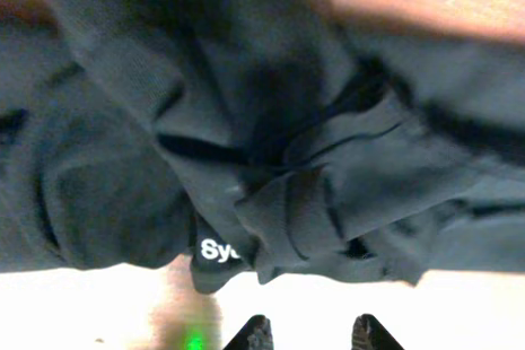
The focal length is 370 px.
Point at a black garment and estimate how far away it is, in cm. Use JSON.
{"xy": [382, 157], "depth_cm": 18.5}
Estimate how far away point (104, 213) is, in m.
0.167
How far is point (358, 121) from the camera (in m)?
0.170
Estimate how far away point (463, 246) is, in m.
0.258
